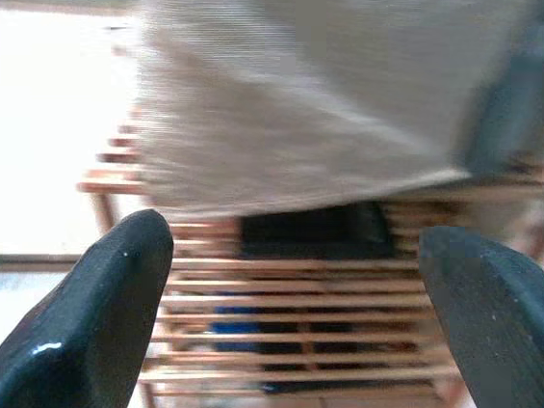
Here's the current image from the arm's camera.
Q1. Looking at this photo, what's the depth of the spot at pixel (525,382), in millimetres? Reply in plain English.
A1. About 64 mm from the camera.

Q2. what is distance of the spot at pixel (9,278) to the camera
Report lengths in millimetres. Reply in plain English.
A2. It's about 1081 mm away.

Q3. Can you tell how far the spot at pixel (221,15) is from the camera, in millimetres? Reply in plain English.
A3. Estimated at 256 mm.

Q4. What depth does the camera see the spot at pixel (201,393) at, in millimetres? Reply in plain English.
A4. Roughly 838 mm.

Q5. Is the spot at pixel (161,366) out past 1500 mm from the camera? Reply YES or NO.
A5. NO

Q6. Looking at this photo, what's the depth of the spot at pixel (203,150), in millimetres? Reply in plain English.
A6. I'd say 320 mm.

Q7. i need the depth for the spot at pixel (165,172)
Report lengths in millimetres. Reply in plain English.
A7. Approximately 329 mm.

Q8. Could you work out the distance between the spot at pixel (161,366) and the spot at pixel (525,382), in millimetres? Reply in plain English.
A8. Best guess: 821 mm.

